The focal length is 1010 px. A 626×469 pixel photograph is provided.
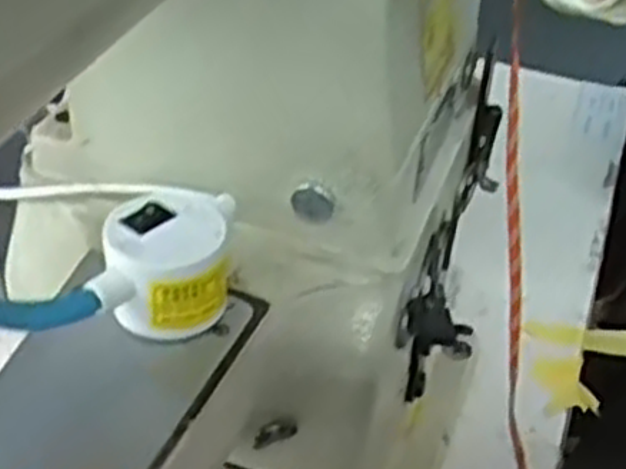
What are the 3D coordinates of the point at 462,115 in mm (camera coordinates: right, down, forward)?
(61, -49, 407)

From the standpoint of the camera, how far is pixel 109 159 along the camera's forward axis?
35.6cm

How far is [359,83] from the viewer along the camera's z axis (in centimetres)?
30.9

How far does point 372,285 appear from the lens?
1.123 feet

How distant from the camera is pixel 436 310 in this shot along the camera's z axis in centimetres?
37.5

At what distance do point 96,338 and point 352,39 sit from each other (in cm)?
11.8

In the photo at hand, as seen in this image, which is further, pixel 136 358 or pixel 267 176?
pixel 267 176

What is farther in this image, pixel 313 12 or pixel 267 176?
pixel 267 176

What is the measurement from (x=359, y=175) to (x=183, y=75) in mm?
66

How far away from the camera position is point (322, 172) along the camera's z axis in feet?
1.084

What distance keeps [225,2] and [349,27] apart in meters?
0.040

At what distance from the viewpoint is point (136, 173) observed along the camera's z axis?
1.165 ft

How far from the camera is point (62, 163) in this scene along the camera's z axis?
14.36 inches

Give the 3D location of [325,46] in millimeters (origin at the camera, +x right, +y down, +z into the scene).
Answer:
(4, -57, 308)

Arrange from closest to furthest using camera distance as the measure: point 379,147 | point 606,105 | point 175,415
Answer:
point 175,415, point 379,147, point 606,105

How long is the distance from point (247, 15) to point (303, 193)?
2.37 inches

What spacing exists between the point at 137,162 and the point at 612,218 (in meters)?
0.368

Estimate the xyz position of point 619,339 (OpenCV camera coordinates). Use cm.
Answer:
(16.8, 5.8, 53.8)

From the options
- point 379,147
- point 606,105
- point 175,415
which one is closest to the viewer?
point 175,415

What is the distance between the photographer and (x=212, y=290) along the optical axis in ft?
1.012

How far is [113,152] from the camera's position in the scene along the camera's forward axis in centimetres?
35.4

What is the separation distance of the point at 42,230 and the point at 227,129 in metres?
0.085

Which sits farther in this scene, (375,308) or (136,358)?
(375,308)
